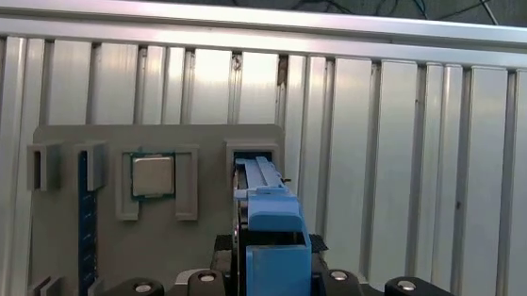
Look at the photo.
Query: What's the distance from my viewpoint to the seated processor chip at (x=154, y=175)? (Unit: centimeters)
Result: 29.8 cm
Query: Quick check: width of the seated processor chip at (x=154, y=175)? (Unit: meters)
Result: 0.032 m
